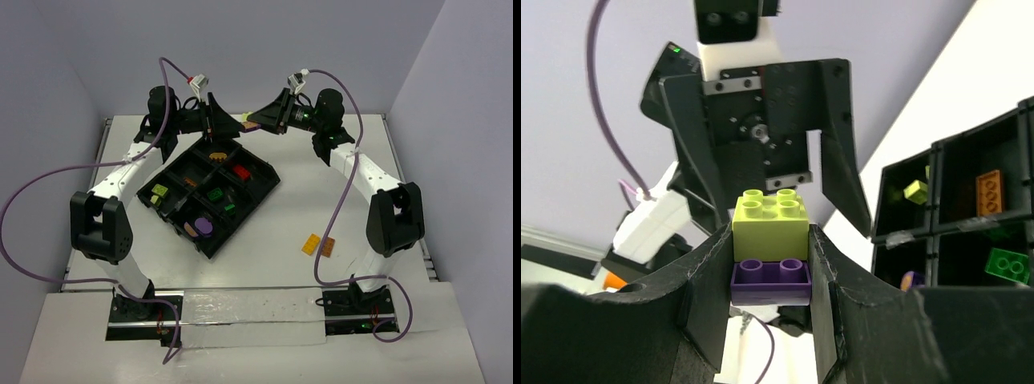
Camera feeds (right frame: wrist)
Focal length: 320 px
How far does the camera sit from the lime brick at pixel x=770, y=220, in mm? 131 millimetres from the camera.
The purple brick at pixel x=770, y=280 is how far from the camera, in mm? 129 millimetres, roughly.
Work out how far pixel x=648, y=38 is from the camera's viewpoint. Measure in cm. About 60.8 centimetres.
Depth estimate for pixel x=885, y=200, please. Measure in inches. 20.9 inches.
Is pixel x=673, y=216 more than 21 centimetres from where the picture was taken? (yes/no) yes
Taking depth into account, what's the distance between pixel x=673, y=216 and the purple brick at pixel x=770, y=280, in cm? Just about 30.3 centimetres.
